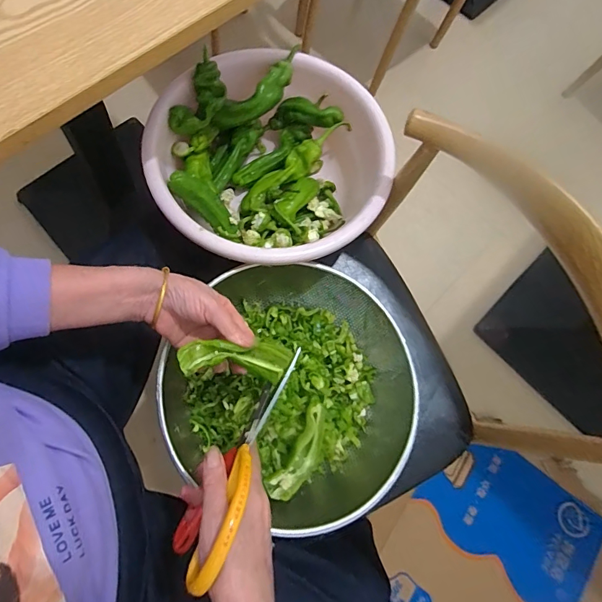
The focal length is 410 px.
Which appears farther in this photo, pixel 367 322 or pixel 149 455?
pixel 149 455

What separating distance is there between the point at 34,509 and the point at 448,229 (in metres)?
1.10

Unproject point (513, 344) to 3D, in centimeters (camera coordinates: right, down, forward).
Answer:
(49.5, 9.0, 107.3)

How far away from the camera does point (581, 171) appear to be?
171.0 cm

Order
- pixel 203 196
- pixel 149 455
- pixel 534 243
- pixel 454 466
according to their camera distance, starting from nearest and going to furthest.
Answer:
pixel 203 196
pixel 149 455
pixel 454 466
pixel 534 243

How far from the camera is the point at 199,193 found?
0.52 m

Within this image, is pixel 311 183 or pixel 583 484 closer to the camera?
pixel 311 183

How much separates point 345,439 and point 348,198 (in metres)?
0.37

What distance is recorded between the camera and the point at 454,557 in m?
0.97

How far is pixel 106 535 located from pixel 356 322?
407 millimetres

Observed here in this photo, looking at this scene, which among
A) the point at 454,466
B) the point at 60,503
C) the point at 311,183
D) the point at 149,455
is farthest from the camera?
the point at 454,466

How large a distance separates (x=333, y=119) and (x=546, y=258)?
775mm

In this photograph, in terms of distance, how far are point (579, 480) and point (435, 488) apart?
324 millimetres

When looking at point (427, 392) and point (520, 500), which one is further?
point (520, 500)

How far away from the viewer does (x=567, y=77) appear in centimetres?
159.2

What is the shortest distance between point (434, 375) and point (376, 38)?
1.55 m

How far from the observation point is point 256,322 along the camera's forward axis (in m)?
0.58

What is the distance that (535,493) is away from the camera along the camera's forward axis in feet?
3.41

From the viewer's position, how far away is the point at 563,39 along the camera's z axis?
1.54m

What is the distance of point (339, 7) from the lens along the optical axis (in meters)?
1.51

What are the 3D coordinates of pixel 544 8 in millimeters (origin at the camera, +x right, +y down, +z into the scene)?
(850, -1049, 1455)

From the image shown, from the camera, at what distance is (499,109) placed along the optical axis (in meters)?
1.60

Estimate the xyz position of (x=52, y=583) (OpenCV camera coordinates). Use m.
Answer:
(-0.168, 0.186, 0.277)
